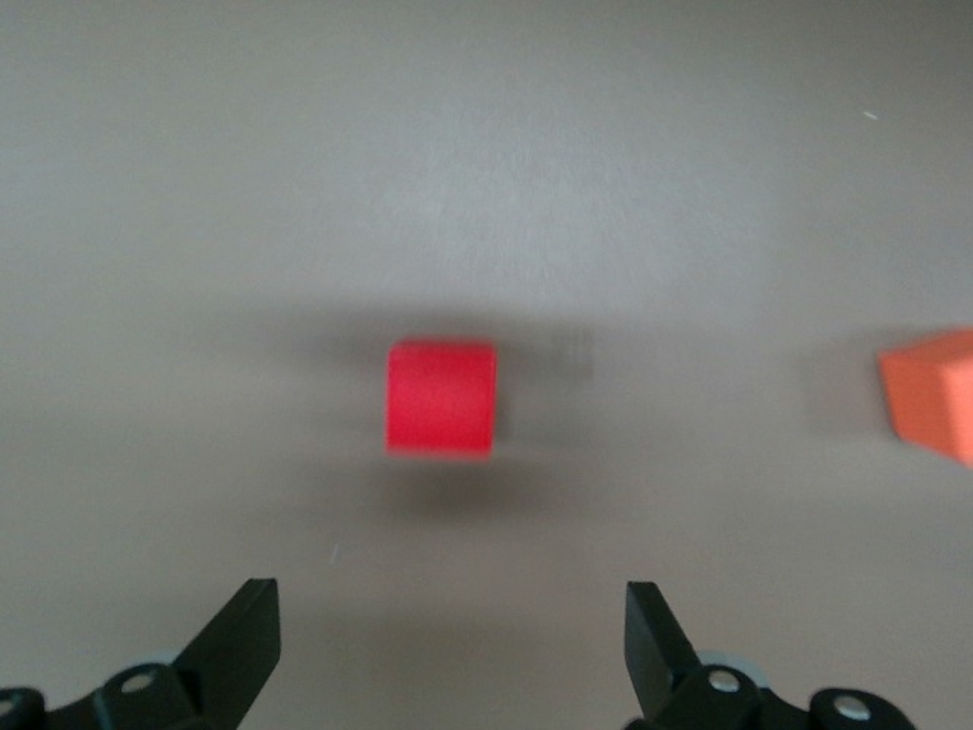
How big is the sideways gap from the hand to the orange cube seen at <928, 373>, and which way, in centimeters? 22.2 to the right
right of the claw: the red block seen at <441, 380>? no
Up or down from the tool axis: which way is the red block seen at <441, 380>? up
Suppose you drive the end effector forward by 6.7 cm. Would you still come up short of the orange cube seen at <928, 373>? yes
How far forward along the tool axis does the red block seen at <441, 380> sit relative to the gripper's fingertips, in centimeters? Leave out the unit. 11.2
